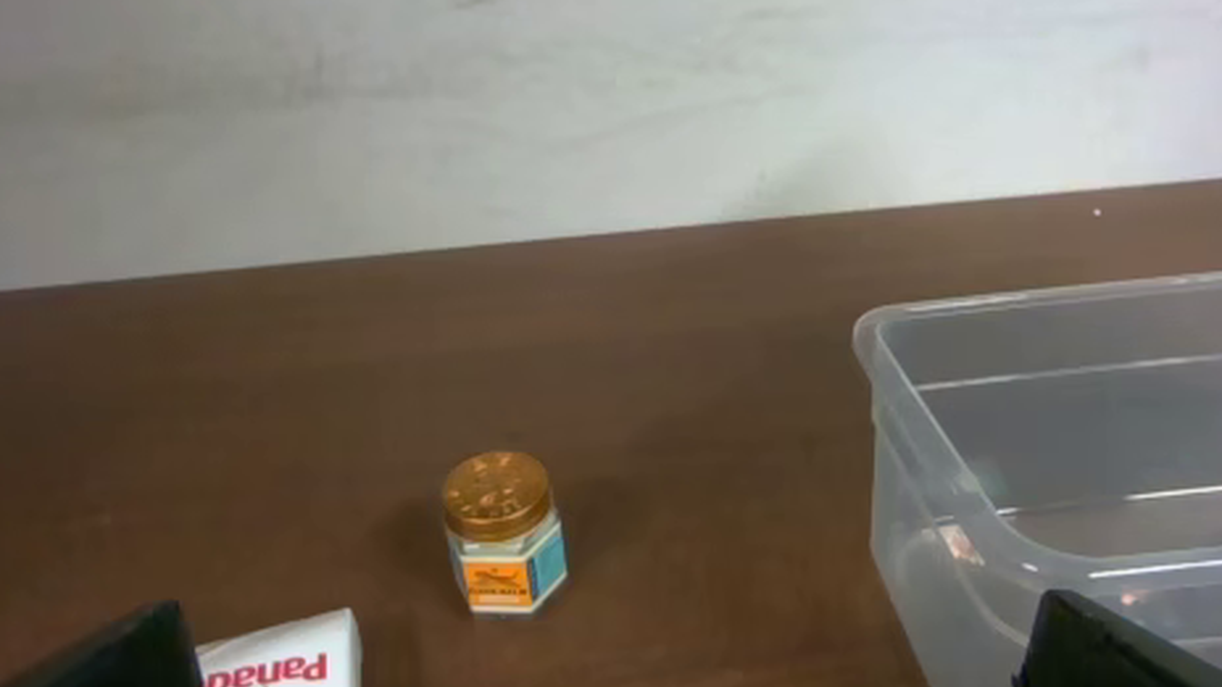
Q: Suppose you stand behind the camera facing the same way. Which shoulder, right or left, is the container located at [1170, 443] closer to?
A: Right
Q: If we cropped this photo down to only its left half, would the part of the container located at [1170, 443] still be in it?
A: No
